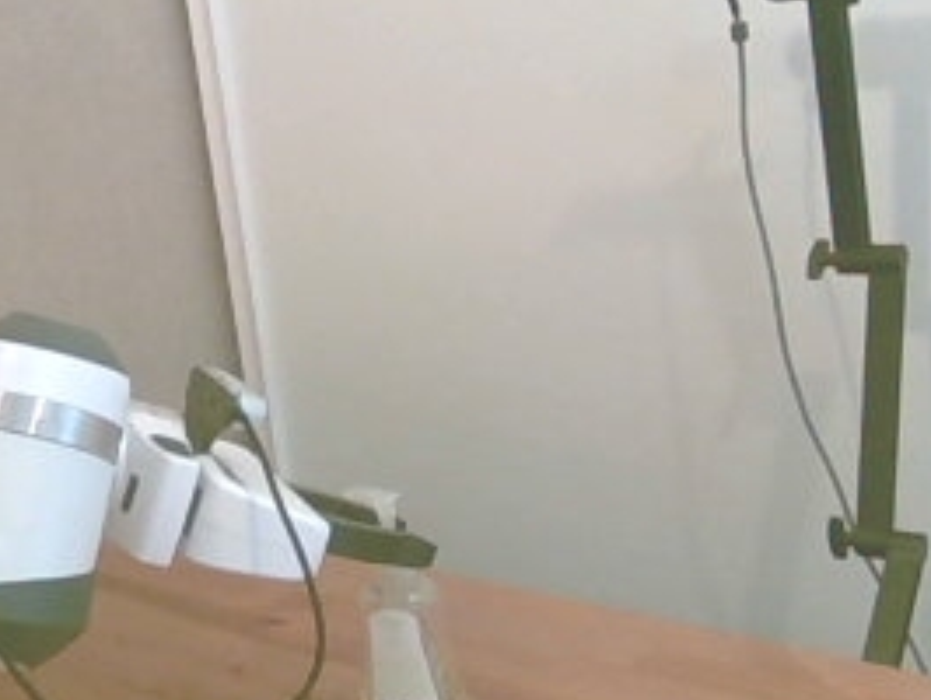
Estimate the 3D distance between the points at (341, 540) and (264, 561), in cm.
8.9
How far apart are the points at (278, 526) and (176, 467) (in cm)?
6.5
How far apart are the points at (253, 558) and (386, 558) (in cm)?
12.6
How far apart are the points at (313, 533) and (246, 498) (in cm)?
4.3
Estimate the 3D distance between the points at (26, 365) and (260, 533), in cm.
16.4
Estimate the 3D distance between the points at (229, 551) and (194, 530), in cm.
2.3
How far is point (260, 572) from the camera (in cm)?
76.7
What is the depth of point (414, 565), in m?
0.874
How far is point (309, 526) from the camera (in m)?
0.771
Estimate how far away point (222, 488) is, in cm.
76.3
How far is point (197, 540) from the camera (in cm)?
76.5
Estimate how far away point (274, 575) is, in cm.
76.9
